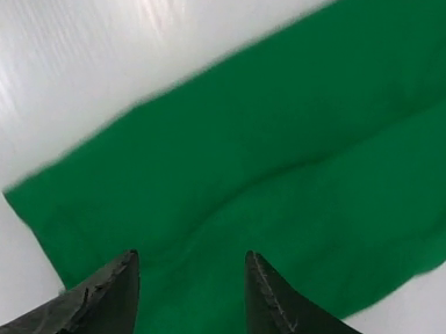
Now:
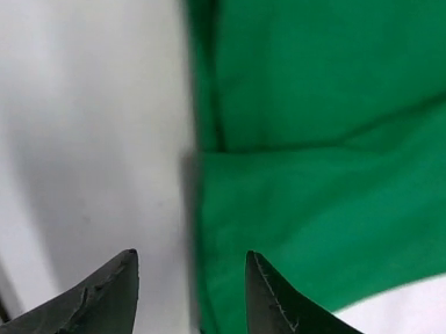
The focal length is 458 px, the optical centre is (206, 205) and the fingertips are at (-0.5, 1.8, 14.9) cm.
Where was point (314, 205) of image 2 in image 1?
[159, 304]
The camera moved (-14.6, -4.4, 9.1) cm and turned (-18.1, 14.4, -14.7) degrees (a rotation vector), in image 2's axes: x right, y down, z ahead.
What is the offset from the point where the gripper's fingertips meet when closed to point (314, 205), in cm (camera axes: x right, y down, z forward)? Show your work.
In image 1: (159, 304)
Lens distortion: small
With the camera's turn undone = (159, 304) rotated by (18.1, -14.4, 14.7) degrees = (32, 129)
Shift in x = 32 - 314 = -282 px
Pixels from centre = 32 - 206 = -174 px
Depth = (focal length × move right - pixels from centre × move ahead) / shift = (458 × (-14.6) - (-174) × 9.1) / (-282) = (-6686.8 - (-1583.4)) / (-282) = -5103.4 / (-282) = 18.1 cm
Right of the camera = (x - centre x) × depth / focal length = (314 - 206) × 18.1 / 458 = 4.3 cm
Down from the camera = (y - centre y) × depth / focal length = (205 - 205) × 18.1 / 458 = 0.0 cm
From the fingertips = (right, down, depth) - fingertips = (4.3, 0.0, 18.1) - (-0.5, 1.8, 14.9) = (4.8, -1.8, 3.2) cm
Between the fingers? no
